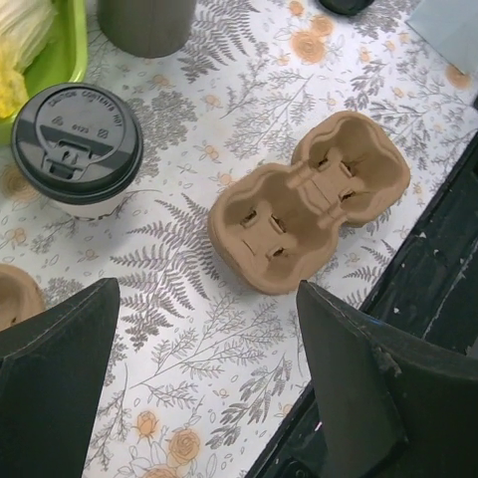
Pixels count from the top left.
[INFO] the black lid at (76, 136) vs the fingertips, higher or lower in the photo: higher
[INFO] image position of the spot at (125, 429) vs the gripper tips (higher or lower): lower
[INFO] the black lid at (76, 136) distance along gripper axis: 14 centimeters
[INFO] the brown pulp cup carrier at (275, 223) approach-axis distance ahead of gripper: 18 centimeters
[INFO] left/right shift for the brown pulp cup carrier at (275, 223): right 6 centimeters
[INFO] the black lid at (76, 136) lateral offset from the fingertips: left 9 centimeters
